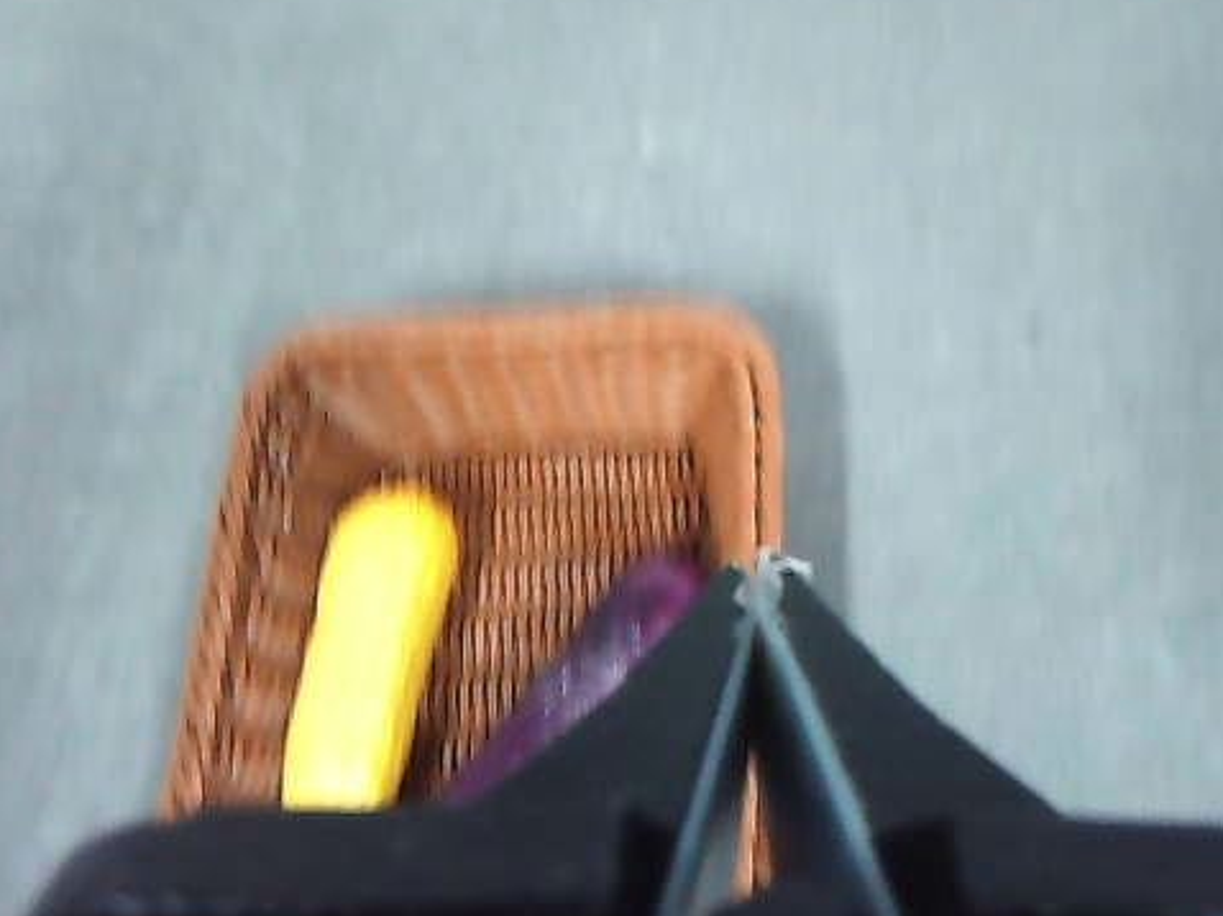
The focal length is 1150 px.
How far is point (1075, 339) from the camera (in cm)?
47.1
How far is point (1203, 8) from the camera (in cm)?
53.1
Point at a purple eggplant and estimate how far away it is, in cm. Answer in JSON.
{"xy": [656, 589], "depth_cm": 38.6}
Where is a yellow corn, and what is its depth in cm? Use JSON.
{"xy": [395, 543], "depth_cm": 39.4}
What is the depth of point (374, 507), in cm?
40.1
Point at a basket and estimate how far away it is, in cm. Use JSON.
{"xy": [599, 436], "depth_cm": 45.1}
